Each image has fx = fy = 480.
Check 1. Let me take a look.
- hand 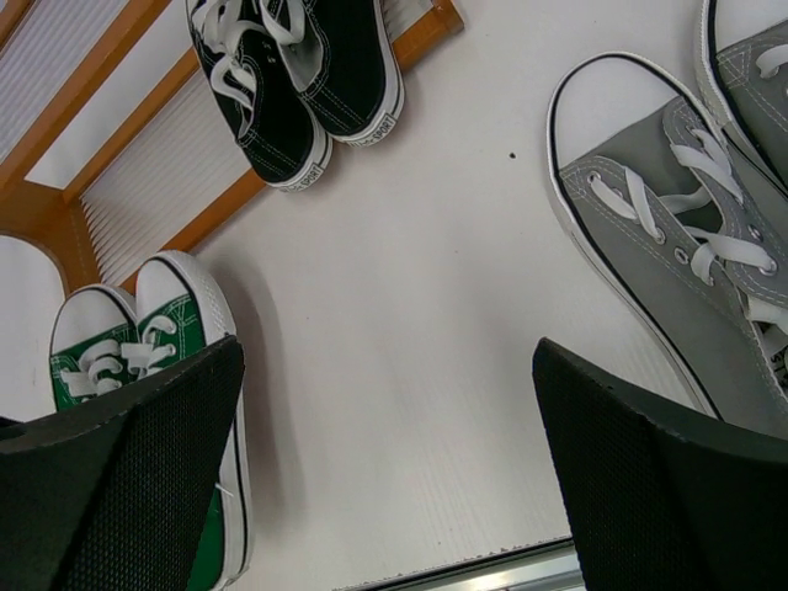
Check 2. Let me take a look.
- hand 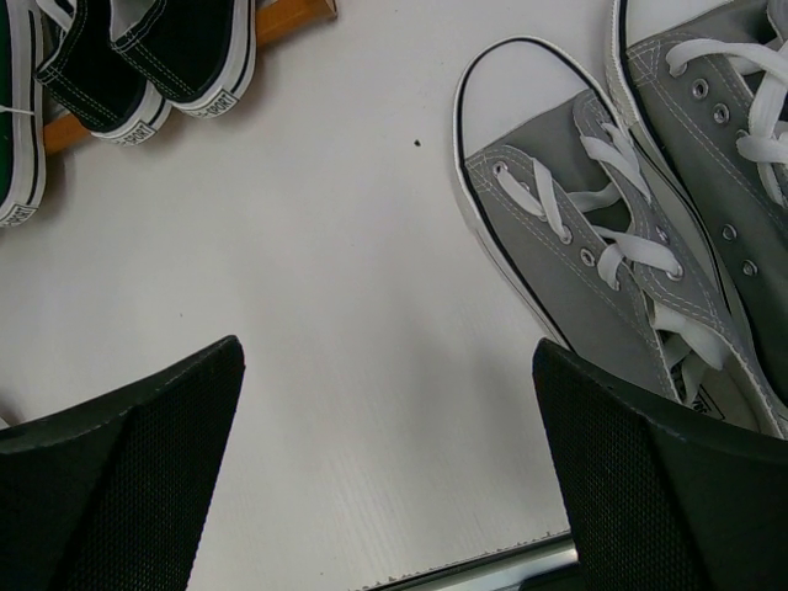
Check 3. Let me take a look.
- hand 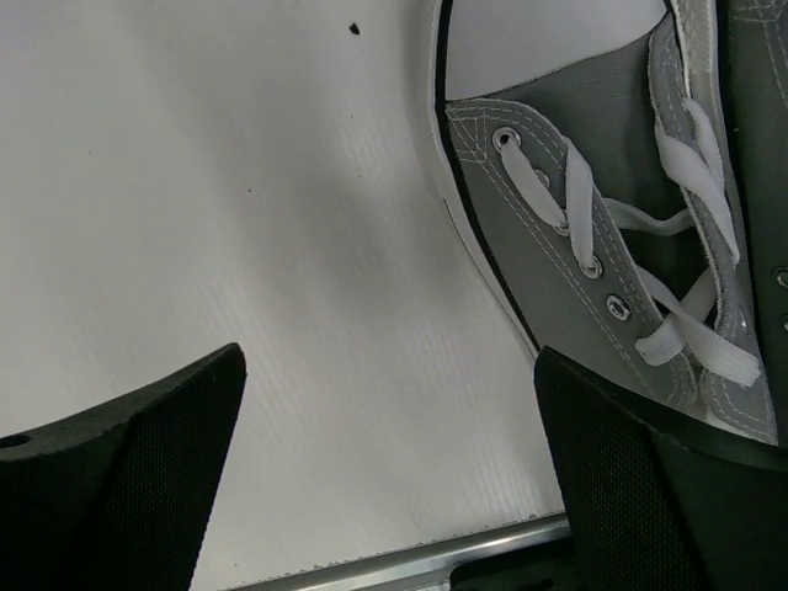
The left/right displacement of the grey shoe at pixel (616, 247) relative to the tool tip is 69 millimeters right.
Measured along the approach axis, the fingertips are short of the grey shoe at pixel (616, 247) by 22 millimeters.
